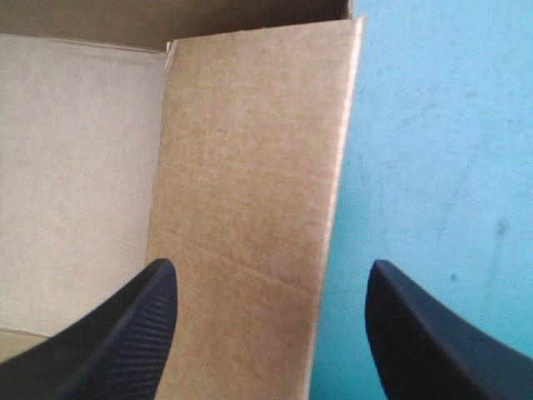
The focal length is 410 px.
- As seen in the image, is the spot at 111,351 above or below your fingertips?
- Below.
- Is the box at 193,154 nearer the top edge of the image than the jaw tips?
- Yes.
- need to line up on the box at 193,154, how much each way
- Left 1.3 inches / up 0.8 inches.
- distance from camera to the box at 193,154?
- 7.0 inches.
